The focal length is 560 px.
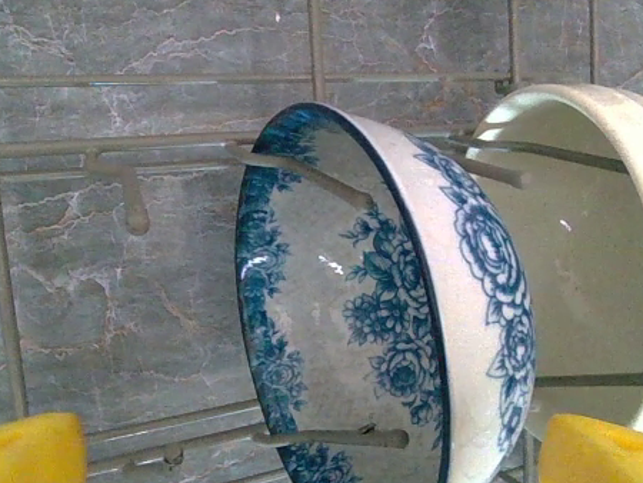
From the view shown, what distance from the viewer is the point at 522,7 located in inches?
10.93

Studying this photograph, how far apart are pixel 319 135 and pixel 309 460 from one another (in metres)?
0.10

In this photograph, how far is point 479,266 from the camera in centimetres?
10.8

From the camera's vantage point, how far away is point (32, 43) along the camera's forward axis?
0.20 metres

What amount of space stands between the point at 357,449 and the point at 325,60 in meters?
0.16

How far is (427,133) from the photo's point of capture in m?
0.26

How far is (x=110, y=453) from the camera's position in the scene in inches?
8.57

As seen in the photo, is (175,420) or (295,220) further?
(175,420)

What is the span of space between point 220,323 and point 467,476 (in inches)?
5.53

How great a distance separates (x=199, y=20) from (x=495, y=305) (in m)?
0.17

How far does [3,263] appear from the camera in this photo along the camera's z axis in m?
0.17

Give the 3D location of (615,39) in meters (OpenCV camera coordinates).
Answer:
(0.160, -0.110, 0.302)

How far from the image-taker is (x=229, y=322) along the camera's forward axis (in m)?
0.23

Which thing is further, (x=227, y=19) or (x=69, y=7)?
(x=227, y=19)

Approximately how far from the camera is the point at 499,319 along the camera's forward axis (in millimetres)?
108

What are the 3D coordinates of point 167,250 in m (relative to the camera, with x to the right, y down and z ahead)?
(-0.061, 0.004, 0.220)

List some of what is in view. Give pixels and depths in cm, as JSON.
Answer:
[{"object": "floral bowl", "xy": [393, 322], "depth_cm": 18.6}]

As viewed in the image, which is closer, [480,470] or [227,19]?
[480,470]
